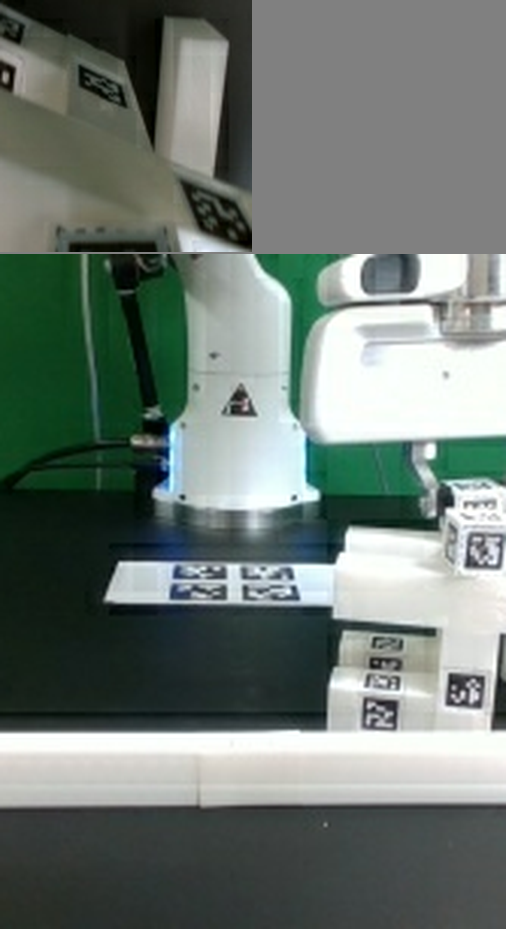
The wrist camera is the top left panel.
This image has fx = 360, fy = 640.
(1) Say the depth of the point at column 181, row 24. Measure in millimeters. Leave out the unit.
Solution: 177
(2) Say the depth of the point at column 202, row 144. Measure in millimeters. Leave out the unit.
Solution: 169
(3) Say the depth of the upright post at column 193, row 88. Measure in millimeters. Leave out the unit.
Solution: 163
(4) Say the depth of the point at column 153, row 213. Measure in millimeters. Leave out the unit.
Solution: 99
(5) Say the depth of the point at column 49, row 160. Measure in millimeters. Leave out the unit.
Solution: 95
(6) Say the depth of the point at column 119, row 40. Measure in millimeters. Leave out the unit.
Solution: 185
